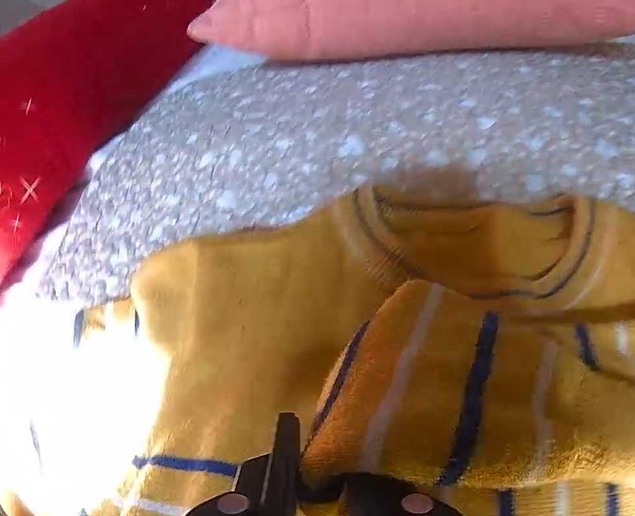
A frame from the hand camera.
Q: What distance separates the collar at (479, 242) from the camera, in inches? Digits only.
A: 7.3
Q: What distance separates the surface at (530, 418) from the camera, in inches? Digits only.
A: 3.8
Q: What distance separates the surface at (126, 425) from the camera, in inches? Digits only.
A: 6.8
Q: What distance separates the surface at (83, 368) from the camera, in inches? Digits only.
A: 8.4
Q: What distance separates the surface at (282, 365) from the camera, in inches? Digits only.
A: 6.7
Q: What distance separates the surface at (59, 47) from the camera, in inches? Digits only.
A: 15.9
